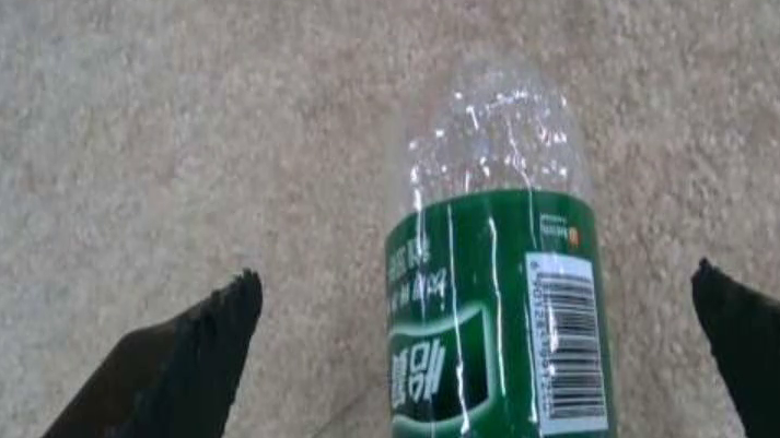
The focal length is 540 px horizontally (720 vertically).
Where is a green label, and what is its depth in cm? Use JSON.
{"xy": [500, 358], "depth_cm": 11.9}
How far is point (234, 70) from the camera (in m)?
0.227
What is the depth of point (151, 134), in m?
0.228
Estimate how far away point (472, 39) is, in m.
0.207
